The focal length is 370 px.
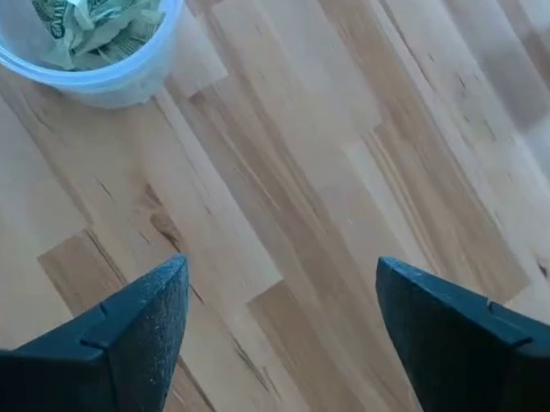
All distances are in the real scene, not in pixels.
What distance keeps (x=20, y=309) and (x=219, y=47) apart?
22.5 cm

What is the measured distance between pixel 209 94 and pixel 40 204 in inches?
5.38

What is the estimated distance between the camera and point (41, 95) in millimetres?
241

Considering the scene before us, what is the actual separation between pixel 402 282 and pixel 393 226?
201mm

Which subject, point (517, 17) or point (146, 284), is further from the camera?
point (517, 17)

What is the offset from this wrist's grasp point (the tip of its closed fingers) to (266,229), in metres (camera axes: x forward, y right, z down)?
(0.156, -0.010, -0.002)

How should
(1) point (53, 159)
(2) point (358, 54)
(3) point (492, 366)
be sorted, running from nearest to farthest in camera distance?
(3) point (492, 366) < (1) point (53, 159) < (2) point (358, 54)

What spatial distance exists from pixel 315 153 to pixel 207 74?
0.315 feet

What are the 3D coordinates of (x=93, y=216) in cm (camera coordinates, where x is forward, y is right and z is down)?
(24.4, -12.3, 0.7)

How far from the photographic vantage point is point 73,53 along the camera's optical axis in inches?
7.76

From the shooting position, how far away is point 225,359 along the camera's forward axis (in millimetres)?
255

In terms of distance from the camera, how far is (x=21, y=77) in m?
0.239

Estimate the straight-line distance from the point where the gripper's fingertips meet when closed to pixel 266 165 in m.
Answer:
0.166

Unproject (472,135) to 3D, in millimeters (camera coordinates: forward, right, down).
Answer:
(302, 155, -55)

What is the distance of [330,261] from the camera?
0.899 feet

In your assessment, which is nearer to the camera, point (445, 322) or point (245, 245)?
point (445, 322)

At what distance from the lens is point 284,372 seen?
26.3cm

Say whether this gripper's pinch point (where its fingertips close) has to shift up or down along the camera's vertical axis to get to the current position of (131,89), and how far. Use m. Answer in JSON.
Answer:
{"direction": "up", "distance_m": 0.087}

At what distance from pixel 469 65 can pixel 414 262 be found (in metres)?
0.163

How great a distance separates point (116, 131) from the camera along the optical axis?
0.819 feet

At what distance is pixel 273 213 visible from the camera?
268 millimetres

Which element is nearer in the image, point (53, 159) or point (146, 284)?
point (146, 284)

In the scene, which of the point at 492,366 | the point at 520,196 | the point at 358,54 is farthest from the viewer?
the point at 520,196

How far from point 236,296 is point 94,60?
174 millimetres

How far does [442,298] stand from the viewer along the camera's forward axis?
7.9 cm

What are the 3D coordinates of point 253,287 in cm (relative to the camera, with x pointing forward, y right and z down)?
(26.2, -1.5, 5.8)

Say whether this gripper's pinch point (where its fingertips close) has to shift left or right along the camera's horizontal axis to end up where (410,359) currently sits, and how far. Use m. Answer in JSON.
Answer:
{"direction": "right", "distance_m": 0.028}
